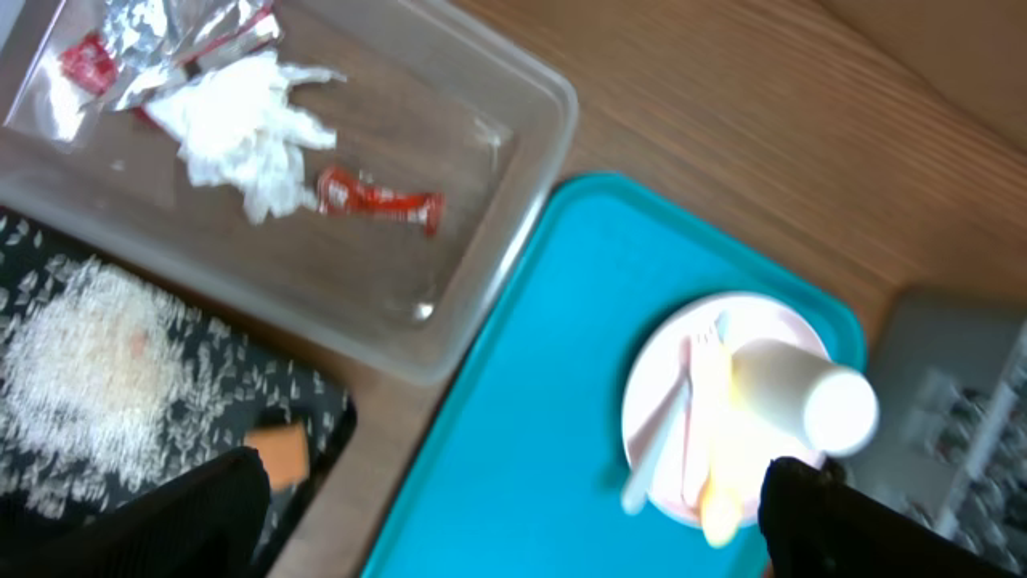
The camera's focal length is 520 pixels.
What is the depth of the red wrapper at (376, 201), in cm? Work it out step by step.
Physical span ≈ 8.0 cm
Edge pixels: (316, 187), (439, 217)
Span in the image = √((439 − 316)² + (217 − 187)²) = 127 px
Depth = focal length × physical span ÷ span in the image = 520 × 8.0 ÷ 127 = 32.8 cm
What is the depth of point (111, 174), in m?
0.328
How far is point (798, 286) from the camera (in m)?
0.412
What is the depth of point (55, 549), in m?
0.058
